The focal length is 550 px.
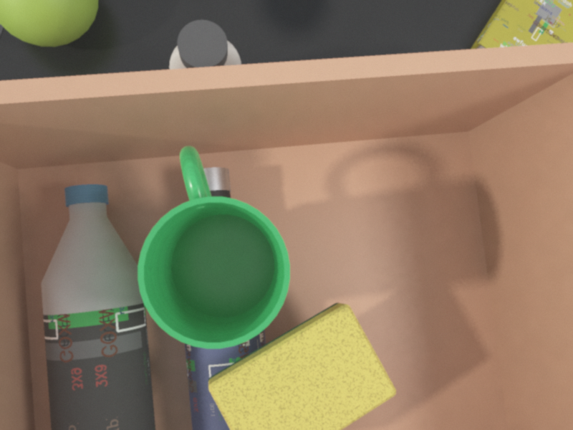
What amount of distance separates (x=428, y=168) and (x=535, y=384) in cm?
18.8

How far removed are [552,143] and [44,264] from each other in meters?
0.381

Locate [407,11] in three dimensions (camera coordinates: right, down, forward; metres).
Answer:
(0.106, -0.180, 0.484)

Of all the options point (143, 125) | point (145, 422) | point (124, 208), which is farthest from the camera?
point (124, 208)

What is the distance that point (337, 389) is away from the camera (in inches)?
14.36

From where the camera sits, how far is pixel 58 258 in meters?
0.381

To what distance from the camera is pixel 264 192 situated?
455mm

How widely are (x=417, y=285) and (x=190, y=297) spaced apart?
194mm

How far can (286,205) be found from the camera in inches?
17.93

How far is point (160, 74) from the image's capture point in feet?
0.939

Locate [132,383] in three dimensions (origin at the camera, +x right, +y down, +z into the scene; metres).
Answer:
(-0.105, 0.115, 0.376)

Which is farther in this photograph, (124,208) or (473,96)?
(124,208)

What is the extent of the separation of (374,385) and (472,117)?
214mm

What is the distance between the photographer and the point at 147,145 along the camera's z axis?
40.3 centimetres

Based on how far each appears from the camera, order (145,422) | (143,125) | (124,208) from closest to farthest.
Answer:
1. (143,125)
2. (145,422)
3. (124,208)

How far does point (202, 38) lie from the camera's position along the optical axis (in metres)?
0.330

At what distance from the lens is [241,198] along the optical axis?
0.452 metres

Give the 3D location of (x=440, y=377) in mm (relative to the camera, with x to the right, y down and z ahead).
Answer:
(128, 135, 456)

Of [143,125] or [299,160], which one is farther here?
[299,160]

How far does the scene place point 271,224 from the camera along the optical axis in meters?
0.284

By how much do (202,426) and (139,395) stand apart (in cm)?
4.9

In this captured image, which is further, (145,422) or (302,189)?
(302,189)

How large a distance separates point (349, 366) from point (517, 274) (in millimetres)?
153
